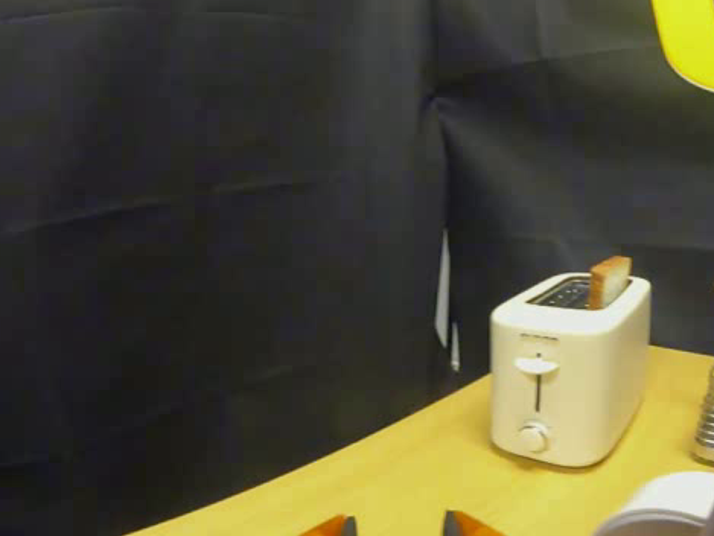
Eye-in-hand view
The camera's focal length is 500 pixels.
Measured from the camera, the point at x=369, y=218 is 88.1 cm away.
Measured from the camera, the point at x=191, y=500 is 69.7 cm away.
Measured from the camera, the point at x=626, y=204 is 71.5 cm away.
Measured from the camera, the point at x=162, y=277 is 67.9 cm away.
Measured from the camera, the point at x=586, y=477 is 37.4 cm away.
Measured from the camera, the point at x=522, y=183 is 86.8 cm away.
